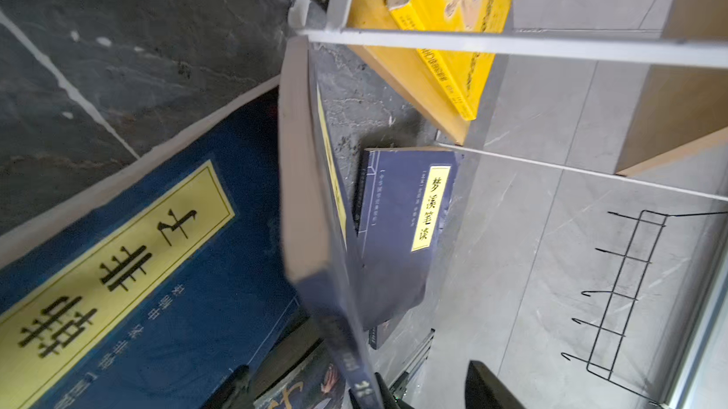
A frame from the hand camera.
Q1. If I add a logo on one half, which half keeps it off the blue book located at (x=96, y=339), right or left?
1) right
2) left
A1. 1)

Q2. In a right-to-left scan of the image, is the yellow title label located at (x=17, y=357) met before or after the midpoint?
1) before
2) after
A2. 2)

